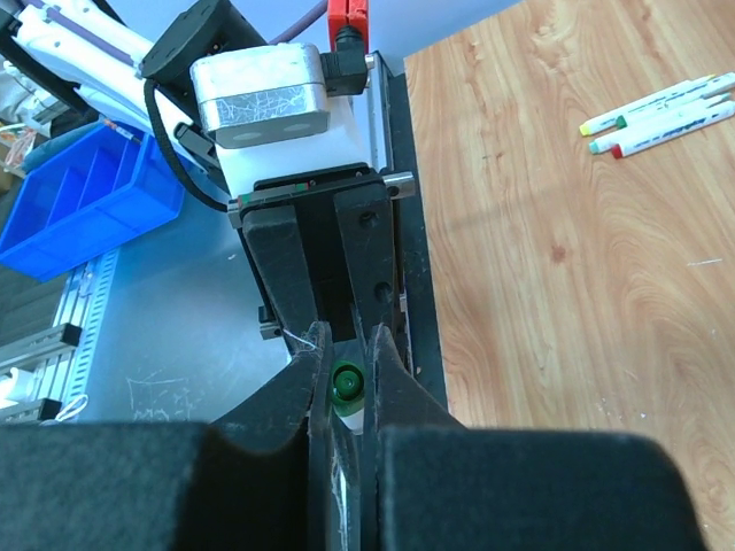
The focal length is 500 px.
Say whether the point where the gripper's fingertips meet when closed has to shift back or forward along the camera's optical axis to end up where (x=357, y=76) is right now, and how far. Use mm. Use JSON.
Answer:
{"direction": "forward", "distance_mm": 19}

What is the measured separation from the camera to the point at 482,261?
449mm

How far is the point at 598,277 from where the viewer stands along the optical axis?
39.0 cm

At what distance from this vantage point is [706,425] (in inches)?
12.37

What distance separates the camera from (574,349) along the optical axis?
37.6 centimetres

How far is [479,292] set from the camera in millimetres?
438

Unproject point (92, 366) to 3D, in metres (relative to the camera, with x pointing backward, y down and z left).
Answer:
(-0.671, 0.123, 0.372)

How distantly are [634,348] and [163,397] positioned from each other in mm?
491

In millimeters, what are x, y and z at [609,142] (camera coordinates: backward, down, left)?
(-429, -117, -213)

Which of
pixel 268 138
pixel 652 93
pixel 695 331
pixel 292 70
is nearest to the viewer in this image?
pixel 292 70

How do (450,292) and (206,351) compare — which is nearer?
(450,292)

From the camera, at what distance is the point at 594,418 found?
34.8cm

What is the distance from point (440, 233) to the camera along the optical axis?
48.7 cm

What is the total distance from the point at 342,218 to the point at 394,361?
94 millimetres

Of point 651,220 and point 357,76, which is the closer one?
point 357,76

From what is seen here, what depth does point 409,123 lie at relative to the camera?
1.942ft

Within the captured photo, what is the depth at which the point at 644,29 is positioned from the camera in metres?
0.470

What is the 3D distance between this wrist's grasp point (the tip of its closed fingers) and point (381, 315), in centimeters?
6.1

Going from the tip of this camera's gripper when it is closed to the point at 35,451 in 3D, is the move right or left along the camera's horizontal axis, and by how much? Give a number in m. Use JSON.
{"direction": "left", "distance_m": 0.019}

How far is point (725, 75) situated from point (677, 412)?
0.931ft

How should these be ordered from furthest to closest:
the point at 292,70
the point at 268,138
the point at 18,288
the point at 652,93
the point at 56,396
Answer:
the point at 18,288 → the point at 56,396 → the point at 652,93 → the point at 268,138 → the point at 292,70

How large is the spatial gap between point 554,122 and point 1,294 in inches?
126.43

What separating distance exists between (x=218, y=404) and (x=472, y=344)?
28.0 centimetres

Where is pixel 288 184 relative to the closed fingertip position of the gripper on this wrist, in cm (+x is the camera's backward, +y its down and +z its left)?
(-5.7, -5.7, 2.9)

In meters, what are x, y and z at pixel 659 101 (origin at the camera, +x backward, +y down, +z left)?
(-0.419, -0.150, -0.253)

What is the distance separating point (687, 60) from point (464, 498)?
0.534 meters

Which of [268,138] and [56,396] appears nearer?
[268,138]
